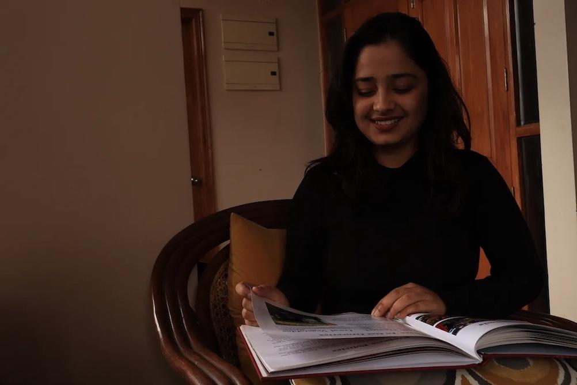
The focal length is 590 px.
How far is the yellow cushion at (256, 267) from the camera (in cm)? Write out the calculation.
Opposite edges: (257, 223), (256, 384)
Physical size ≈ 32.9 cm
Size in pixels = sqrt((257 - 256)^2 + (384 - 223)^2) = 161 px
Distance = focal length * physical size / size in pixels = 590 * 32.9 / 161 = 120.6 cm
